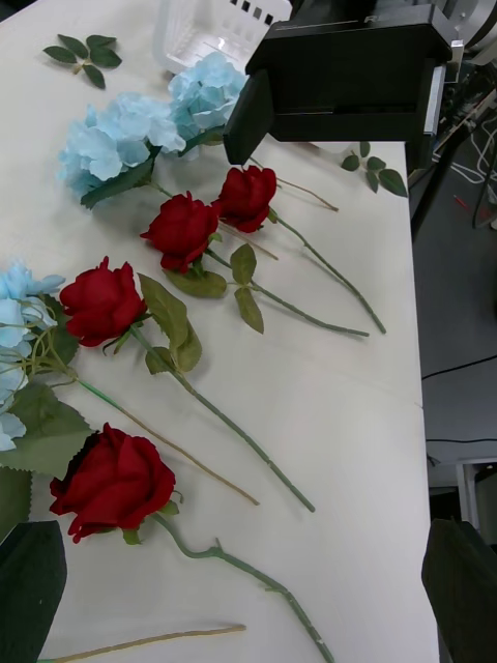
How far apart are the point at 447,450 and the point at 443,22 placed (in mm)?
1594

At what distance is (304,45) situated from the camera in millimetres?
221

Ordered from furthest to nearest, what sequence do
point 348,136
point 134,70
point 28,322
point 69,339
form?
point 134,70, point 69,339, point 28,322, point 348,136

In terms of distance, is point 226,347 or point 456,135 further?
point 456,135

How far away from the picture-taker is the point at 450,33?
0.207 metres

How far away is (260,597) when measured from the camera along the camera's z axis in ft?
1.101

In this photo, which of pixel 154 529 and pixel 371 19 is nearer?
pixel 371 19

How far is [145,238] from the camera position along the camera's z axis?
47.9 cm

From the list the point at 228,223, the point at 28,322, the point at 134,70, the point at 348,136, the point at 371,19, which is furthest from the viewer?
the point at 134,70

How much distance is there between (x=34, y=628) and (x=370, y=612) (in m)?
0.371

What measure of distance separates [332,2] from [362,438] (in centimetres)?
39.2

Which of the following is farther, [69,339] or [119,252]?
[119,252]

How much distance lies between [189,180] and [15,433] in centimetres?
40.4

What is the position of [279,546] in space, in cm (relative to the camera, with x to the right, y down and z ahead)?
(2.9, 19.3, 36.2)

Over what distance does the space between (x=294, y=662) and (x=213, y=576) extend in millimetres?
92

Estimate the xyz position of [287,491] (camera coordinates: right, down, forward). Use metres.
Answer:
(0.040, 0.154, 0.391)

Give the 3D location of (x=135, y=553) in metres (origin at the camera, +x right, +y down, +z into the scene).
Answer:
(-0.087, 0.175, 0.317)

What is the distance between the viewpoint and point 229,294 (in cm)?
48.6

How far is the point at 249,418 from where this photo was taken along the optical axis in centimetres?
41.5

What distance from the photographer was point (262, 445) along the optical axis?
0.405 m

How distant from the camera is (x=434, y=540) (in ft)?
0.323

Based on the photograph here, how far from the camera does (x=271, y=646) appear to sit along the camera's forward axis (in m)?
0.321

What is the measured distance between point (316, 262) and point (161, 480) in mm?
383
